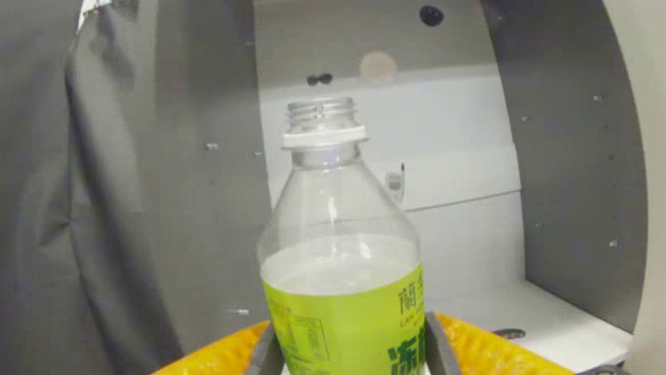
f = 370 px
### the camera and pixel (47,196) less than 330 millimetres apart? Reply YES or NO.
NO

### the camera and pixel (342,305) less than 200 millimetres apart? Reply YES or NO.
YES

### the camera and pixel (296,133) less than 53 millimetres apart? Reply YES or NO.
NO

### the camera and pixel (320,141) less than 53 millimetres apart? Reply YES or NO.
NO

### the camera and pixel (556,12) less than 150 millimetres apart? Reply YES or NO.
NO

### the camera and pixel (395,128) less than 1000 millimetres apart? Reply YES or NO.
YES

